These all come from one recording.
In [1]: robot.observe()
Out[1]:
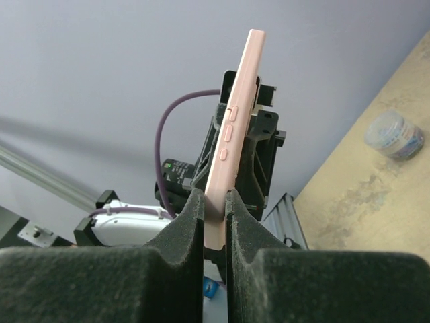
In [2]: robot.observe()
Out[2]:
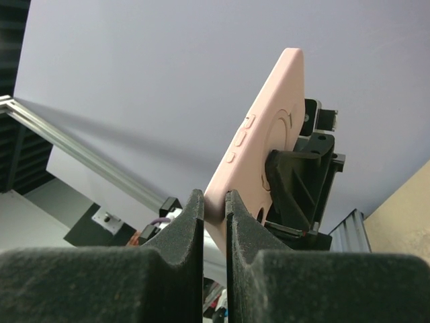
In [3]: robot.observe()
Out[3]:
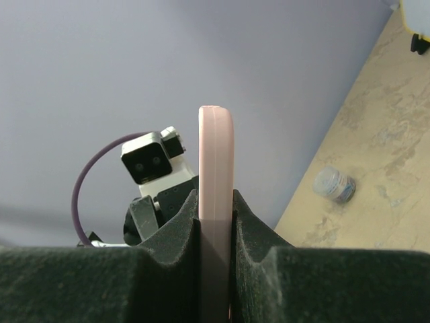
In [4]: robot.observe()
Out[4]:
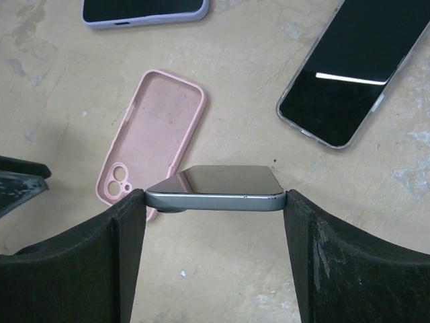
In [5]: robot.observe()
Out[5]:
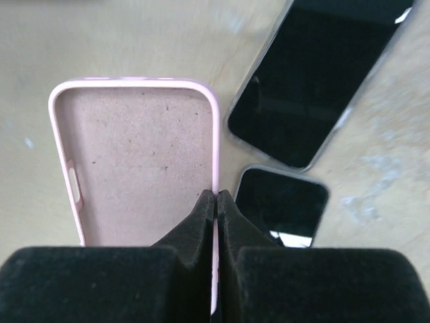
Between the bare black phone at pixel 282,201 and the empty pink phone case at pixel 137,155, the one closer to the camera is the empty pink phone case.
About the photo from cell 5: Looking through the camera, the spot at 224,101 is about 21.8 cm away.
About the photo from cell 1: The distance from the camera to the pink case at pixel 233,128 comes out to 15.5 cm.
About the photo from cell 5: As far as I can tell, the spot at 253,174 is 22.2 cm from the camera.
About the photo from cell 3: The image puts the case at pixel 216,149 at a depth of 10.5 cm.
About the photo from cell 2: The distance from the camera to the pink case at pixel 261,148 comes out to 16.9 cm.
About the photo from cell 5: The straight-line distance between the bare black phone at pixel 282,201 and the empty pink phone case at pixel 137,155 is 12.5 cm.
